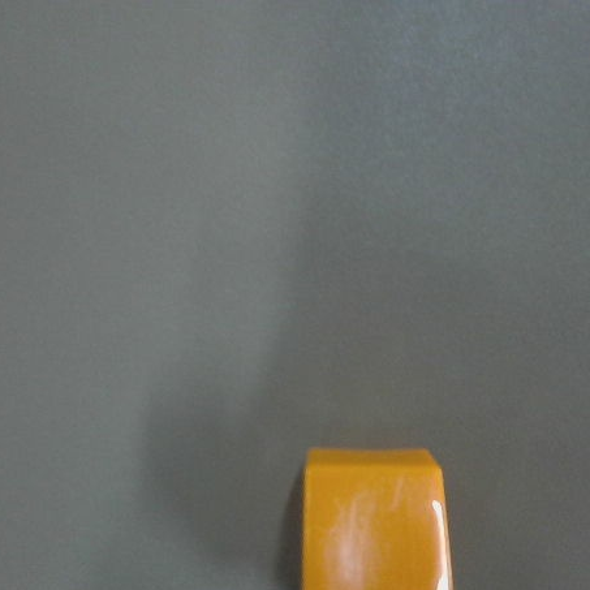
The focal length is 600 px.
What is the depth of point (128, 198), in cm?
17.4
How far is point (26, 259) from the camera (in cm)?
17.5
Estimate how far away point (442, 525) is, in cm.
13.9
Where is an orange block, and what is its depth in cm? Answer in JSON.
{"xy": [375, 550], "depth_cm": 13.7}
